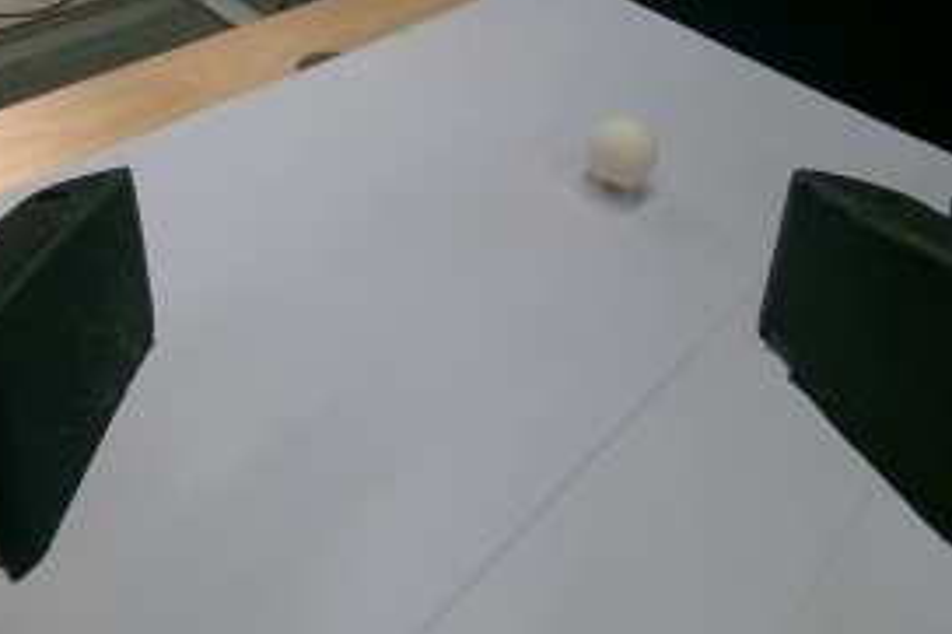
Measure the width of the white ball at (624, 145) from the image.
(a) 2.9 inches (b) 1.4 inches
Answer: b
